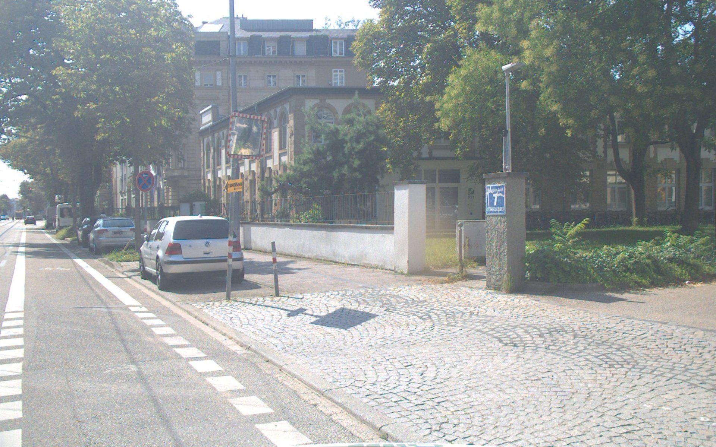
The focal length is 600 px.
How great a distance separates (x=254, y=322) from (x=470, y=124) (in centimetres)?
1335

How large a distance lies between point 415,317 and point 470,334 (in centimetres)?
133

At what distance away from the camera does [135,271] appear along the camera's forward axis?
16.4 m

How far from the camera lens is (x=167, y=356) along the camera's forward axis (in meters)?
6.35

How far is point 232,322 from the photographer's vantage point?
8582mm

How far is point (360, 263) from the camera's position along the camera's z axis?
48.8 feet

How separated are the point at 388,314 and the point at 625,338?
10.8 feet

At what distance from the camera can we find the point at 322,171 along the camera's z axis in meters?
28.0

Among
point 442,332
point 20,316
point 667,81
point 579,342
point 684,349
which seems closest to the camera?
point 684,349

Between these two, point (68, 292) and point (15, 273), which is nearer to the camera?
point (68, 292)

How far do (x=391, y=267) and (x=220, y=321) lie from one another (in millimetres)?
5693

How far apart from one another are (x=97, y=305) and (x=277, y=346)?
15.1ft

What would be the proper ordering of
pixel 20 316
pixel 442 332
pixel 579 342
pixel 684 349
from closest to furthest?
1. pixel 684 349
2. pixel 579 342
3. pixel 442 332
4. pixel 20 316

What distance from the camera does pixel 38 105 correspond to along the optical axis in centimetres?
3352

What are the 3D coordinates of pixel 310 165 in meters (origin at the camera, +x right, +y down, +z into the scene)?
(-2.45, -2.40, 27.66)

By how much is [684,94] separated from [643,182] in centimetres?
2157

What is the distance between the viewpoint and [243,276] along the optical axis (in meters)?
12.7

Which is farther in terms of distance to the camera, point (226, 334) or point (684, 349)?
point (226, 334)

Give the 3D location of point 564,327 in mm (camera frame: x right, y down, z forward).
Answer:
(2439, 1257, 7328)

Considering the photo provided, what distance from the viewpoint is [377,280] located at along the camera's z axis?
475 inches

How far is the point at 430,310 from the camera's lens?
8.88m

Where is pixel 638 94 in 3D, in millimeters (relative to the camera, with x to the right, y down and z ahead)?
(6518, -2832, 14281)
